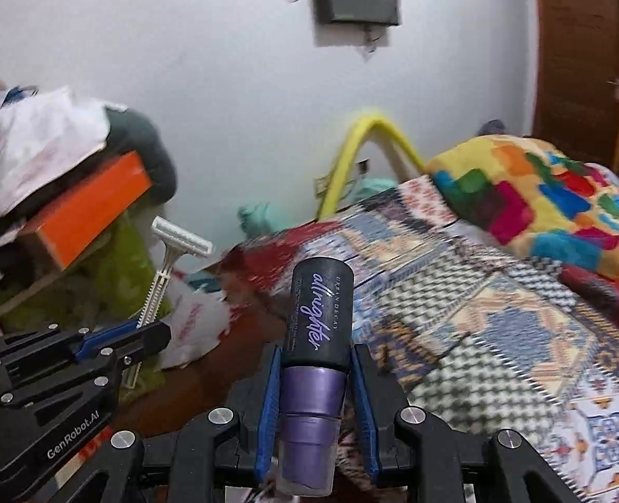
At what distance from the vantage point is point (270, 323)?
23.94 inches

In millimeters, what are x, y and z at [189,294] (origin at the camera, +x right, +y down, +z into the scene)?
(-374, 128, 948)

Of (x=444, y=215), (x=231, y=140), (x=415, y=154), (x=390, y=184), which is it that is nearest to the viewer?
(x=444, y=215)

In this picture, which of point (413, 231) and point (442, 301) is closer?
point (442, 301)

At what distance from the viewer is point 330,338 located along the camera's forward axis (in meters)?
0.104

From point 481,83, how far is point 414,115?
768 millimetres

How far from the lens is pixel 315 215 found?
1.480 m

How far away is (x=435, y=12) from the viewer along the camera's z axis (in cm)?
127.6

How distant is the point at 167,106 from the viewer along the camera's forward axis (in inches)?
36.14

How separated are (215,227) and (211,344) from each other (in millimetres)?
459

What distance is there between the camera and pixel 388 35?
1.219 m

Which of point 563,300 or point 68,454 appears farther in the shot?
point 563,300

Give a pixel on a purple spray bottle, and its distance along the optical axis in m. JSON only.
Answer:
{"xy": [313, 374], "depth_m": 0.098}

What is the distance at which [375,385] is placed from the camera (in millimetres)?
87

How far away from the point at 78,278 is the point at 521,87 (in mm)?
3125

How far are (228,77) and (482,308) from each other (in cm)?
103.9

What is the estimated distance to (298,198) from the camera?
138.7 centimetres

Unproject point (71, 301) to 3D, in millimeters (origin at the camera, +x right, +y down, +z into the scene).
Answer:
(-531, 101, 568)
